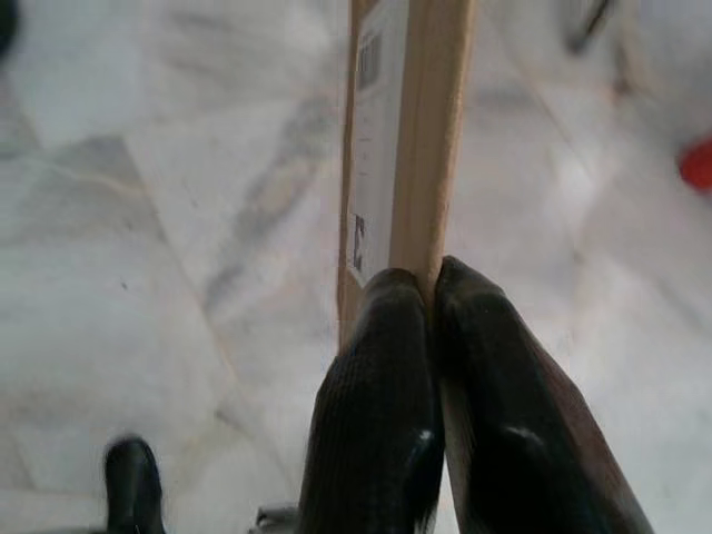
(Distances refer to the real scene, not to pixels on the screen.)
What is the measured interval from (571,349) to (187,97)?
0.77 meters

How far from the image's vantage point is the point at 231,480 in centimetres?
65.2

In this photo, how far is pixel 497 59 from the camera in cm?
83.3

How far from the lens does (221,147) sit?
2.449 ft

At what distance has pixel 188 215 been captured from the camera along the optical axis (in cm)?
71.5

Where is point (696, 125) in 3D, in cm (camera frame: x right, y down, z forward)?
(65.4, -25.9, 85.7)

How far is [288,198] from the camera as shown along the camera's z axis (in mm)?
725

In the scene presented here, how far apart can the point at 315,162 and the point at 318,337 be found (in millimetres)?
284

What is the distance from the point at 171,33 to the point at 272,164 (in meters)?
0.34

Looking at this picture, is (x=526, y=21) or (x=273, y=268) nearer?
(x=273, y=268)

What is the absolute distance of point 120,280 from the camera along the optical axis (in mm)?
699

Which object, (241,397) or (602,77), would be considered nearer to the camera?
(241,397)

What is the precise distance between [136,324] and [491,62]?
2.501 feet

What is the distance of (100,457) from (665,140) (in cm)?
111.3

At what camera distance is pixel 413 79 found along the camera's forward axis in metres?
0.10

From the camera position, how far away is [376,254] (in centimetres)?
13.8

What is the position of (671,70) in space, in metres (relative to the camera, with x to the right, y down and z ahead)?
(0.608, -0.365, 0.862)

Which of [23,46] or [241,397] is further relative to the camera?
[23,46]

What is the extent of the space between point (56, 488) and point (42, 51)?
76.0 cm

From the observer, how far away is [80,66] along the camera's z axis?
82.6 cm

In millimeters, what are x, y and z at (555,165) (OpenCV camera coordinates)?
(362, -172, 812)
